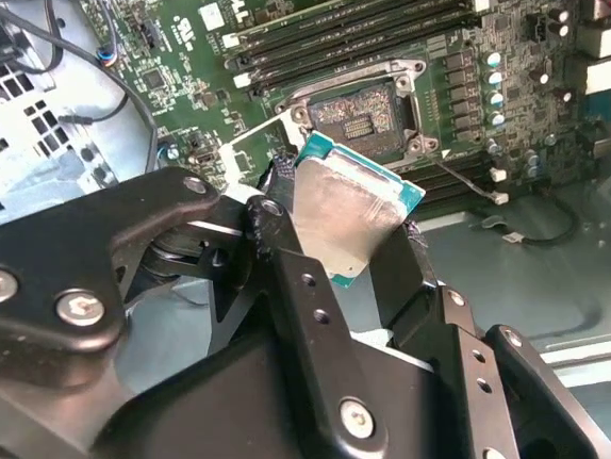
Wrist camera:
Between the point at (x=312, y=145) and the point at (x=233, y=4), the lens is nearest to the point at (x=312, y=145).
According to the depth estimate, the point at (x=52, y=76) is 29.8 cm from the camera.
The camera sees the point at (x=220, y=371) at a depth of 6.6 cm.
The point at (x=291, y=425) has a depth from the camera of 6.3 cm.
